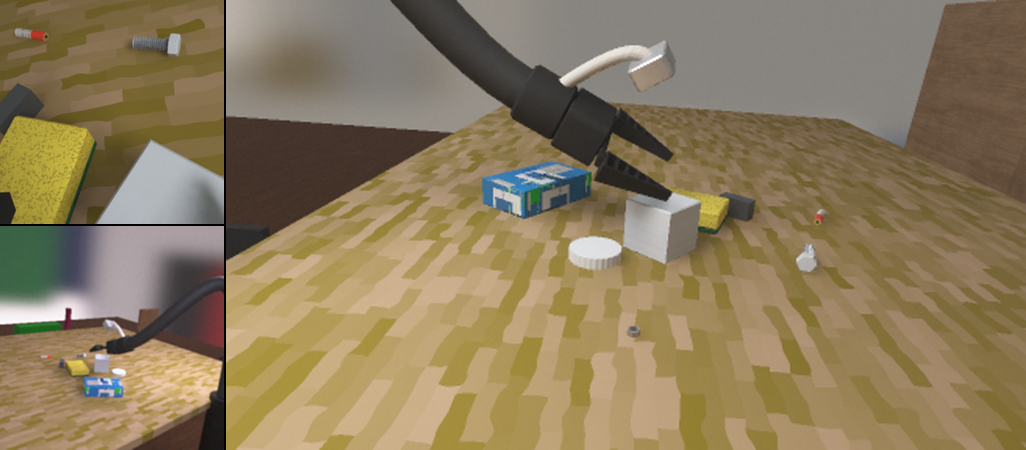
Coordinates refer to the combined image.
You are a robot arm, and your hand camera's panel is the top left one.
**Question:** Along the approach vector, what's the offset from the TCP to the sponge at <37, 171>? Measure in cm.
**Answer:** 6.0 cm.

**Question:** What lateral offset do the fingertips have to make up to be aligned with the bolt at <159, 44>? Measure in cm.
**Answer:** 3.9 cm right.

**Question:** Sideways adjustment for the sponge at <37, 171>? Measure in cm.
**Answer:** 5.9 cm left.

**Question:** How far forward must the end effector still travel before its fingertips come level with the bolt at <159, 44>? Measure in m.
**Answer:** 0.165 m.

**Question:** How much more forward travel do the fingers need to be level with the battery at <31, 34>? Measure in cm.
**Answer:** 22.7 cm.

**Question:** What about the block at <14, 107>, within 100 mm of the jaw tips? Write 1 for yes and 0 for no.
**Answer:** 0

